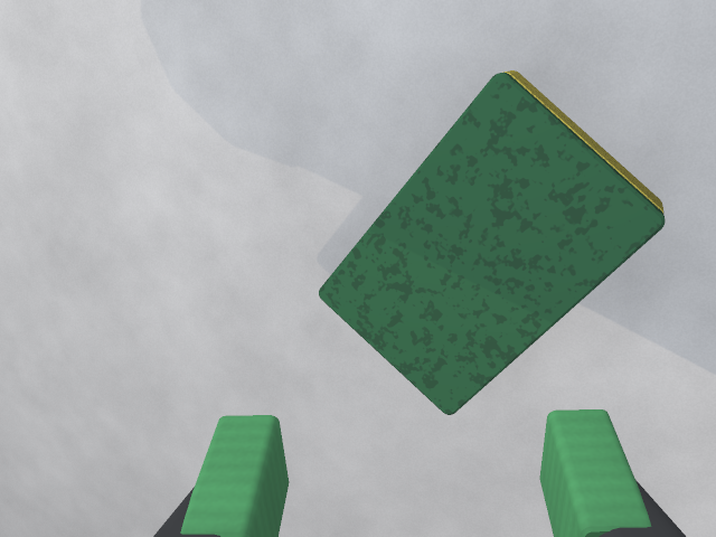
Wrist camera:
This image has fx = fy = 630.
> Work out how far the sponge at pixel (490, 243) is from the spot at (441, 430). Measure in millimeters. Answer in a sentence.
The Euclidean distance from the sponge at pixel (490, 243) to the spot at (441, 430) measures 102mm.
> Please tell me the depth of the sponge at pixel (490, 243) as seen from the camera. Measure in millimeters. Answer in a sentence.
The camera is separated from the sponge at pixel (490, 243) by 217mm.
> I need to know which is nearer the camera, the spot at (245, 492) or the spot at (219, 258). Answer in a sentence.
Measured from the camera, the closer of the spot at (245, 492) and the spot at (219, 258) is the spot at (245, 492).
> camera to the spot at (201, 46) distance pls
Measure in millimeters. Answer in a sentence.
The distance from the camera to the spot at (201, 46) is 266mm.
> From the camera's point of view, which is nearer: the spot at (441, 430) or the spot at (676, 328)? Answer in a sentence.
In the comparison between the spot at (441, 430) and the spot at (676, 328), the closer to the camera is the spot at (676, 328).
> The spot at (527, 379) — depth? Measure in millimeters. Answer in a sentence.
The camera sees the spot at (527, 379) at a depth of 255mm.
